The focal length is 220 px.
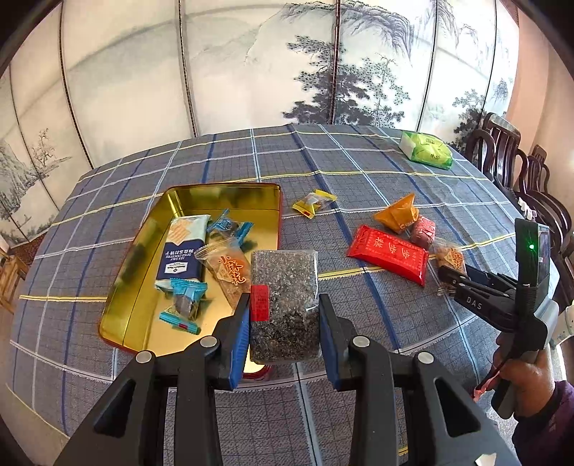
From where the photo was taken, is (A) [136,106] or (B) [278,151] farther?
(A) [136,106]

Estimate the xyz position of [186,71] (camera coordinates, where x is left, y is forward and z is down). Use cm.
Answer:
(32.1, 49.5, -55.7)

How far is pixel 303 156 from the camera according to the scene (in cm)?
44.9

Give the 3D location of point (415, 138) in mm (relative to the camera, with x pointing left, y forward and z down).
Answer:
(-330, 443, -267)

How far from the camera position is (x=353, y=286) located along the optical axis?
0.804 ft

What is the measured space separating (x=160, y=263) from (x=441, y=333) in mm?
352

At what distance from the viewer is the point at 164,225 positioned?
291 mm

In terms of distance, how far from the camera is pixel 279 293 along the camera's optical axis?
0.361 ft

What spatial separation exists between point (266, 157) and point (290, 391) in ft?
1.393

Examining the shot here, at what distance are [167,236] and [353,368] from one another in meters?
0.283

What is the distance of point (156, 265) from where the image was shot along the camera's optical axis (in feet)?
0.852

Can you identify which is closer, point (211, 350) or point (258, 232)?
point (211, 350)

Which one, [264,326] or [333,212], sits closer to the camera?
[264,326]

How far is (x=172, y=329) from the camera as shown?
0.205 m

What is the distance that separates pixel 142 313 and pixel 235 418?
0.159 metres

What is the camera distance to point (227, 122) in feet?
2.206

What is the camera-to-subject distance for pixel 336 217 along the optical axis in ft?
1.052
